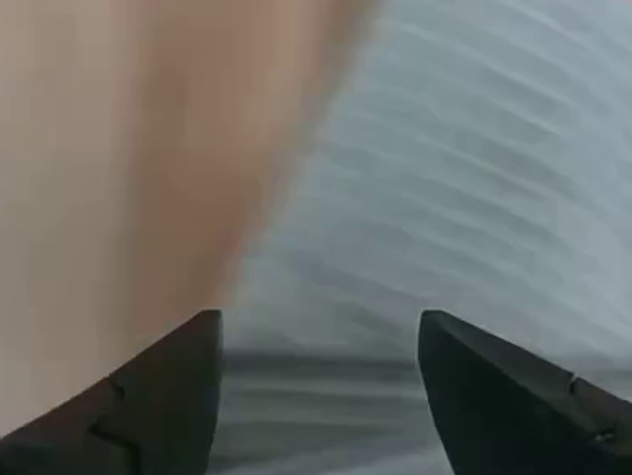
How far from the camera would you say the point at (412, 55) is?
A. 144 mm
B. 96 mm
A.

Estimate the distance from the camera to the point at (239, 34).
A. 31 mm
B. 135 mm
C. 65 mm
B.

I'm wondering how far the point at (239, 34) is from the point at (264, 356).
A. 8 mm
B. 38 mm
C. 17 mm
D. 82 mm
D.

